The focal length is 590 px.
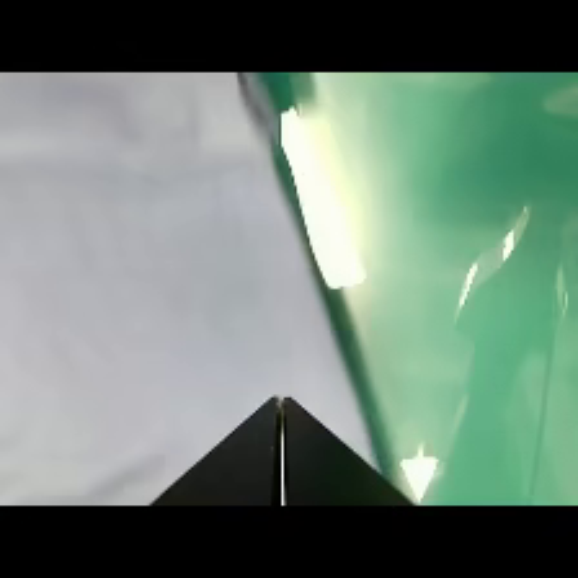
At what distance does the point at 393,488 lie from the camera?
0.111 metres

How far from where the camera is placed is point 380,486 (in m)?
0.111

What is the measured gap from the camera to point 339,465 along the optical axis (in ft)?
0.394

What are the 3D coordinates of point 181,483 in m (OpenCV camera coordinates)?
(-0.013, 0.031, 0.111)

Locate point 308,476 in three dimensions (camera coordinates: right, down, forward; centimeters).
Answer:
(1.2, 3.1, 11.9)

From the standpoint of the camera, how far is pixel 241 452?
0.414 feet

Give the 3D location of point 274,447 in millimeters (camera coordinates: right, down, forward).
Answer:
(5, 28, 129)

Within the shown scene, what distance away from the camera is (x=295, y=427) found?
0.143 m

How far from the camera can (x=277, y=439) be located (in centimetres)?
13.4

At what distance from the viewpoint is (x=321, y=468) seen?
119 mm

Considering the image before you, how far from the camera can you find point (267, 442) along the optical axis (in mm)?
132

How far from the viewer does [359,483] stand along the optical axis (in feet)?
0.366
